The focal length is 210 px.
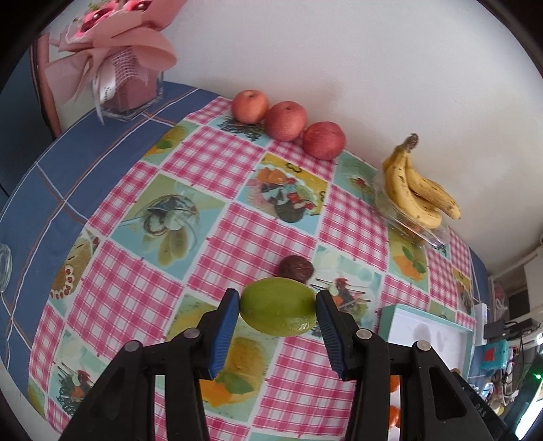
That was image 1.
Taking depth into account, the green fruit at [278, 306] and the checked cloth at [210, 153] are 27.2 cm apart.
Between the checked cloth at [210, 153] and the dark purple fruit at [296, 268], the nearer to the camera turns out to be the dark purple fruit.
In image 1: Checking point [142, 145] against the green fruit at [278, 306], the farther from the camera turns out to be point [142, 145].
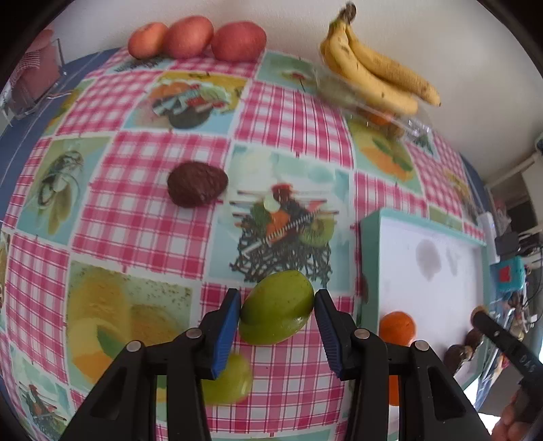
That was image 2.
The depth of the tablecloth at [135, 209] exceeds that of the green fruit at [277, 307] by 3.1 cm.
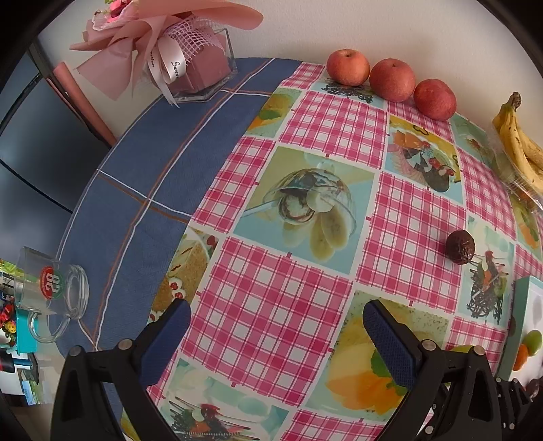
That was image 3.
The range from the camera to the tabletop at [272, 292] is 17.7 cm.
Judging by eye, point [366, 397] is 13.3 cm from the camera.
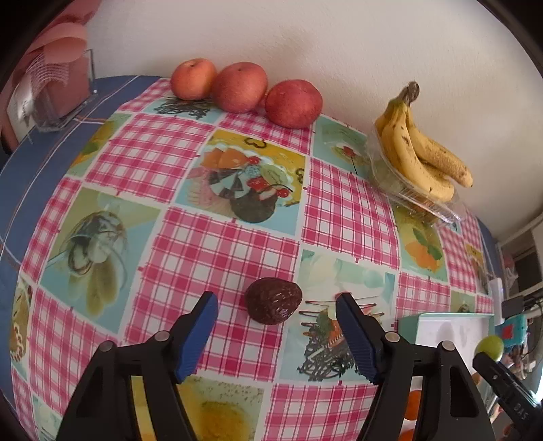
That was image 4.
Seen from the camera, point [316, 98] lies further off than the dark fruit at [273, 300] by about 8.8 cm.
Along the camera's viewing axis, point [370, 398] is 14.6 cm out.
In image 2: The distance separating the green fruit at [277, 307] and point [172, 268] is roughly 8.2 cm.
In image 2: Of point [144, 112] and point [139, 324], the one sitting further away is point [144, 112].
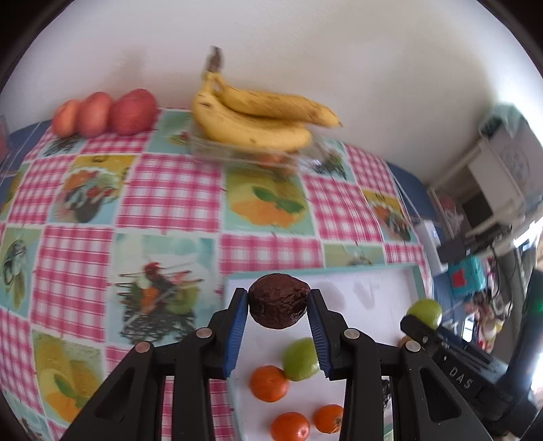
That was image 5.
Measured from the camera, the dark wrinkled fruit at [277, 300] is 11.1 cm away.
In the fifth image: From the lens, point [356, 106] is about 33.8 cm away.
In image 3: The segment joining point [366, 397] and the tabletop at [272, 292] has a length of 13.5 cm.
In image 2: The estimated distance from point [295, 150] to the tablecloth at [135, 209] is 15.2 cm.
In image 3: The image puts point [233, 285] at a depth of 18.2 cm.
